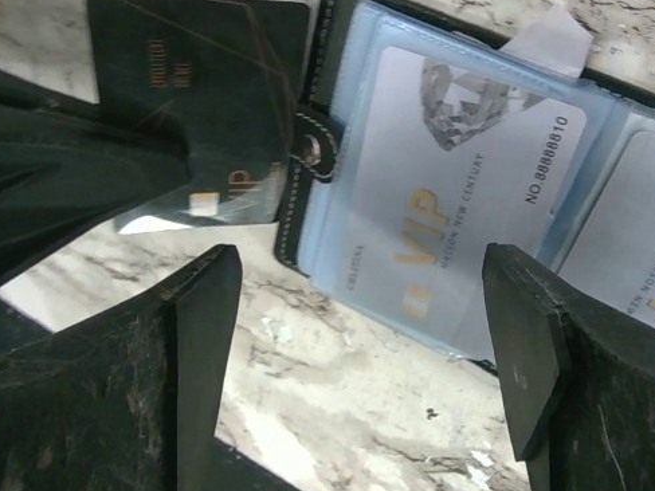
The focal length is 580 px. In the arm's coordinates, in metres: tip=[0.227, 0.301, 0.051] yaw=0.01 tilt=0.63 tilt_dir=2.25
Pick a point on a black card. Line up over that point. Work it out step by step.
Black card: at (197, 57)
Where the gripper would land: (400, 216)
Gap right in the image ≈ -0.048 m
Gap up in the image ≈ 0.047 m
Image right, in the arm's axes = (cos(yaw), sin(yaw)) = (cos(0.01), sin(0.01)) = (1.000, 0.010)
Image up, in the arm's axes = (-sin(yaw), cos(yaw)) = (-0.010, 1.000)
Move = gap right * image right + gap up * image up = -0.048 * (1.000, 0.010) + 0.047 * (-0.010, 1.000) = (-0.048, 0.047) m
Goal = tip + move = (0.227, 0.301) + (-0.048, 0.047) = (0.179, 0.348) m
Length of the move = sqrt((-0.048)^2 + 0.047^2) = 0.067 m
Already lined up (within 0.02 m)? 0.067 >= 0.02, so no
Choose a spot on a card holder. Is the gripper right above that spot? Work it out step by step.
Card holder: at (628, 114)
Where the gripper would land: (400, 216)
Gap right in the image ≈ 0.056 m
Gap up in the image ≈ 0.035 m
Image right, in the arm's axes = (cos(yaw), sin(yaw)) = (cos(0.01), sin(0.01)) = (1.000, 0.010)
Image up, in the arm's axes = (-sin(yaw), cos(yaw)) = (-0.010, 1.000)
Move = gap right * image right + gap up * image up = 0.056 * (1.000, 0.010) + 0.035 * (-0.010, 1.000) = (0.056, 0.036) m
Goal = tip + move = (0.227, 0.301) + (0.056, 0.036) = (0.283, 0.337) m
Length of the move = sqrt(0.056^2 + 0.036^2) = 0.067 m
Lined up (within 0.02 m)? 0.067 >= 0.02, so no
